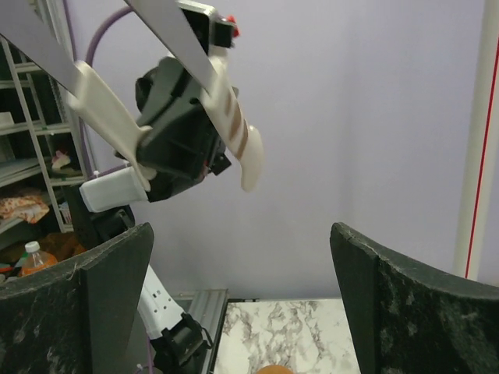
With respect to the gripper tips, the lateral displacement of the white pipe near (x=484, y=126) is 8.9in to the right.
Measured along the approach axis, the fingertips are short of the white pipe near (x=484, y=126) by 5.7in.
